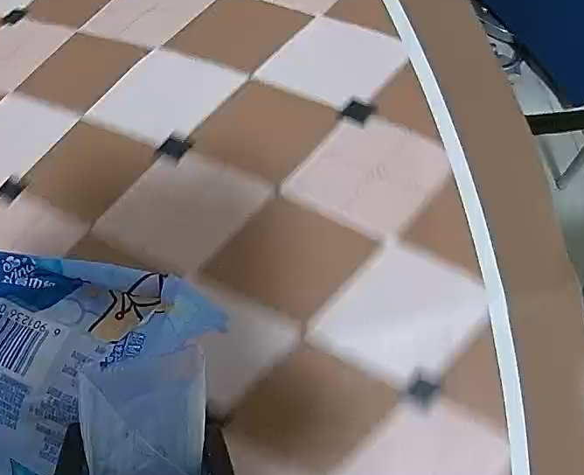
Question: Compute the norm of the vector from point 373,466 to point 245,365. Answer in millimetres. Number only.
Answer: 65

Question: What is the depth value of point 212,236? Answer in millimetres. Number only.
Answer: 225

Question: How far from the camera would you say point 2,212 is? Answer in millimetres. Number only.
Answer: 233

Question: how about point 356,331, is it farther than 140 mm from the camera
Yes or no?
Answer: yes

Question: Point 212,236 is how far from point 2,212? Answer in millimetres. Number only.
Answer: 106

